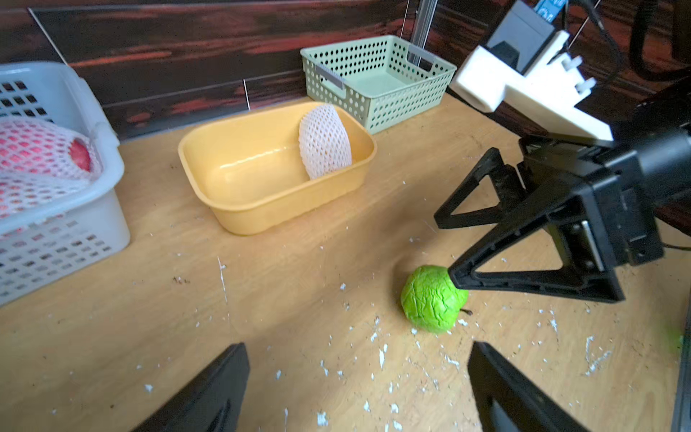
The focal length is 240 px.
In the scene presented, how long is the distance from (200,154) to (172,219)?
87 millimetres

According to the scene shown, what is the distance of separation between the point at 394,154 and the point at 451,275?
1.039 ft

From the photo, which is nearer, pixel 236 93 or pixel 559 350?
pixel 559 350

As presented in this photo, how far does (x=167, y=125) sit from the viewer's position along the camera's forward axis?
430mm

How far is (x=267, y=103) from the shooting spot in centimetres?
52.6

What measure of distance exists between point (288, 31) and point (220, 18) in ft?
0.41

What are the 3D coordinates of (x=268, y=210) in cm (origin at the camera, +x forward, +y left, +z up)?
(28.5, 10.0, 0.9)

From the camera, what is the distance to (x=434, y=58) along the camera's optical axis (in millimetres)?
562

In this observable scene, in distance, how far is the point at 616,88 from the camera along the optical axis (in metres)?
0.46

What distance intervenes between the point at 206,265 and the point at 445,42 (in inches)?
29.31

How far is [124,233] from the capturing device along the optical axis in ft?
0.85

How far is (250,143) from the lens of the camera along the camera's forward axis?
372mm

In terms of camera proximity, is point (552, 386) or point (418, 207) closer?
point (552, 386)

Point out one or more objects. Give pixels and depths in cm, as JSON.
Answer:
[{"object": "apple", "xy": [434, 299], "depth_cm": 22.4}]

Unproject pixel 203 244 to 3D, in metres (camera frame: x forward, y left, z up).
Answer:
(0.292, 0.182, -0.029)

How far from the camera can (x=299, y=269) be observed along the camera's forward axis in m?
0.29

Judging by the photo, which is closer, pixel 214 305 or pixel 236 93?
pixel 214 305

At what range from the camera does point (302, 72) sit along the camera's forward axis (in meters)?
0.54
